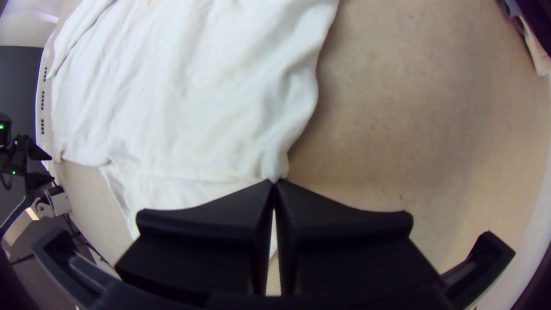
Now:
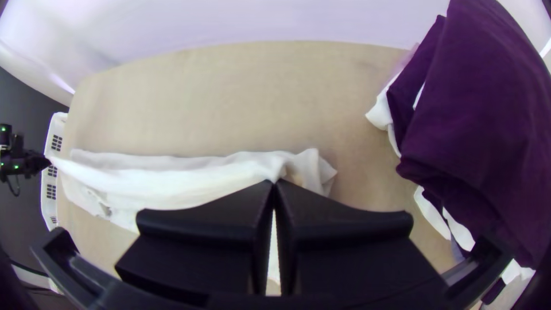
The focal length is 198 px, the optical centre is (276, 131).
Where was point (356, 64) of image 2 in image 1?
out of view
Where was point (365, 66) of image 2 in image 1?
out of view
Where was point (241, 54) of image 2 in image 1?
out of view
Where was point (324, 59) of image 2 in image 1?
out of view
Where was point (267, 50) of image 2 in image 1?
out of view
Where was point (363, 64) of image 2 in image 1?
out of view
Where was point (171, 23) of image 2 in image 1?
out of view
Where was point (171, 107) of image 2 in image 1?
out of view
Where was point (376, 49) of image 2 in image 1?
out of view
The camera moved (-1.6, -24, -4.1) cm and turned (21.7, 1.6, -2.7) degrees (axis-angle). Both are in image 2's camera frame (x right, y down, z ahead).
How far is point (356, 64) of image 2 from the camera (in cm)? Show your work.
Same point in image 1: out of view, so can't triangulate
Estimated depth ≈ 24.3 cm
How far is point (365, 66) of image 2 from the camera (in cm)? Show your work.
Same point in image 1: out of view, so can't triangulate
Estimated depth ≈ 23.9 cm
